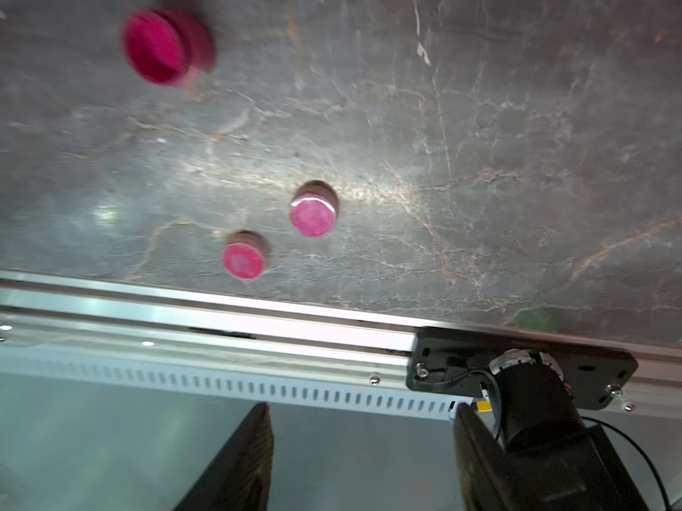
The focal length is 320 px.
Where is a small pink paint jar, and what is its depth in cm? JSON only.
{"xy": [315, 204], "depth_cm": 21.7}
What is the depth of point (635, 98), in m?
0.19
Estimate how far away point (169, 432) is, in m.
0.37
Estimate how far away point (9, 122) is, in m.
0.20
